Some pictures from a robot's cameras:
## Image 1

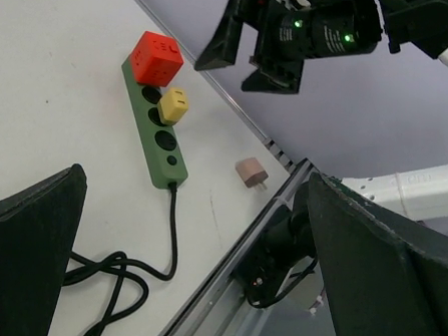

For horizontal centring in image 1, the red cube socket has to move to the right.
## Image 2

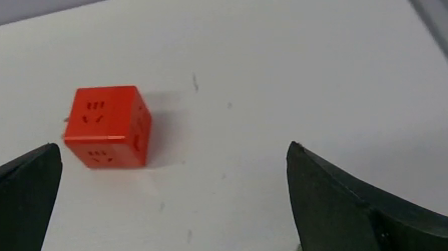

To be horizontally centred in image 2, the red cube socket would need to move right.
